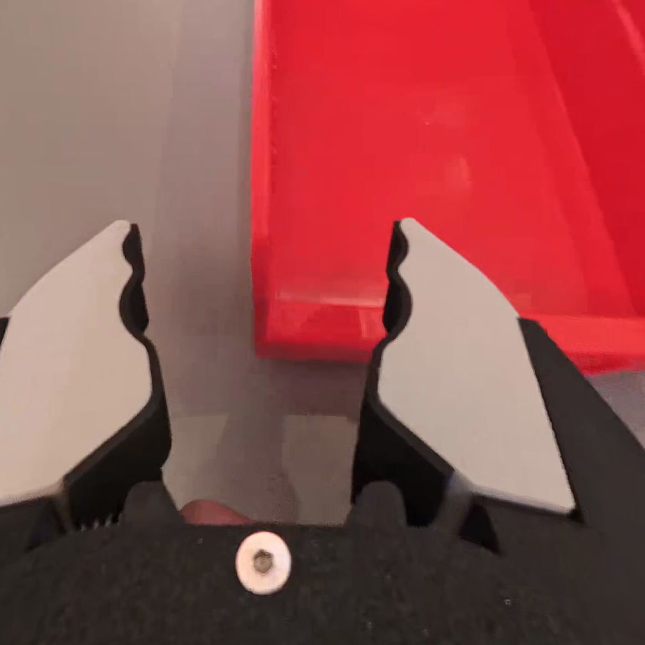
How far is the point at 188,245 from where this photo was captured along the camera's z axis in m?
0.211

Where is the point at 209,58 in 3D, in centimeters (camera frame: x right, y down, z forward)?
(-6.9, -16.2, 24.4)

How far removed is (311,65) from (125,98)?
0.376ft

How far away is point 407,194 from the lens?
0.797 ft

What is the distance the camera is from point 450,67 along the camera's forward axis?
27.6 cm

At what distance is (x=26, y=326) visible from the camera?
8.1 centimetres

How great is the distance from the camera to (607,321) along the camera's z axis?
180mm

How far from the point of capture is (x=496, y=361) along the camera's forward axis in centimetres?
8.5

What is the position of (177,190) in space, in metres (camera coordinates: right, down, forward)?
(-0.076, -0.070, 0.218)

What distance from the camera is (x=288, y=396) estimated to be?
0.202 meters

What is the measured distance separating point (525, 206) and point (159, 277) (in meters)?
0.201

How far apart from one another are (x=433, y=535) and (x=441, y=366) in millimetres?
32

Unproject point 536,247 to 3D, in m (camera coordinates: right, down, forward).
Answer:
(0.113, -0.043, 0.249)

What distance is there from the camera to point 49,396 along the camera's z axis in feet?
0.230

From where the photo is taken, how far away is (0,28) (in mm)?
222
